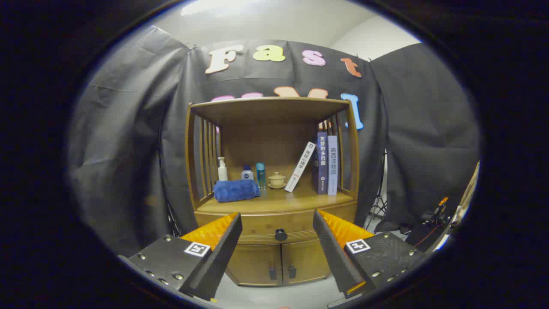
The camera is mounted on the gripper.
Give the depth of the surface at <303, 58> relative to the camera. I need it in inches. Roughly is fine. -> 31 inches.
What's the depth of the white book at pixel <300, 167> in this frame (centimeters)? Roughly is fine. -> 60 centimeters.
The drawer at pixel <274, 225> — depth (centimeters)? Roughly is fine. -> 40 centimeters.
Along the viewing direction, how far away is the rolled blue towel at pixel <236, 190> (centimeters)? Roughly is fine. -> 50 centimeters.
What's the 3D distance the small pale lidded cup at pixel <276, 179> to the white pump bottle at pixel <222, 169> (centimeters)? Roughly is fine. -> 27 centimeters.
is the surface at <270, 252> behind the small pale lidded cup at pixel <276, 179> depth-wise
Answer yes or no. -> No.
